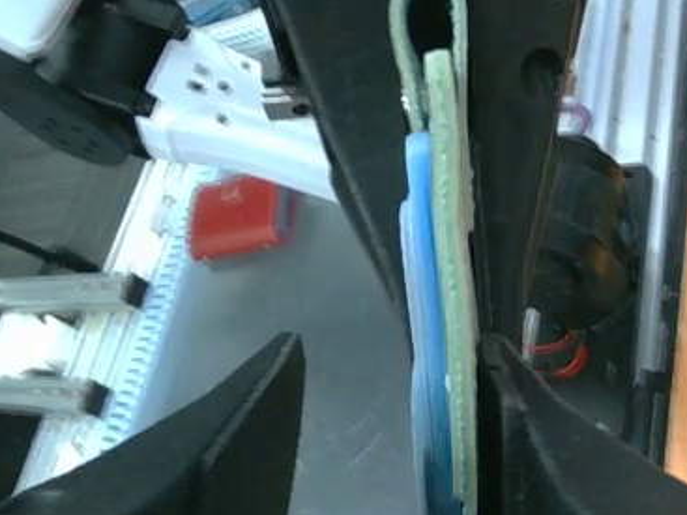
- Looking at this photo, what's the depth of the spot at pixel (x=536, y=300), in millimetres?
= 445
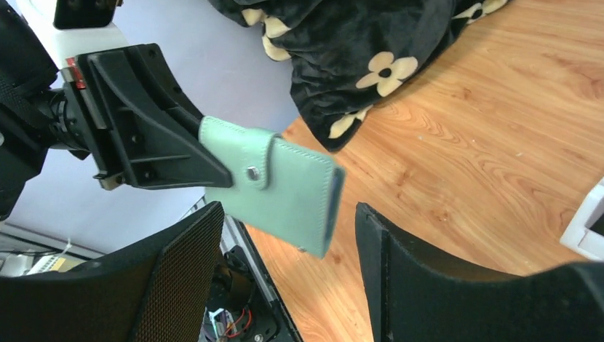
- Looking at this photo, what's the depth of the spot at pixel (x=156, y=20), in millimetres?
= 540
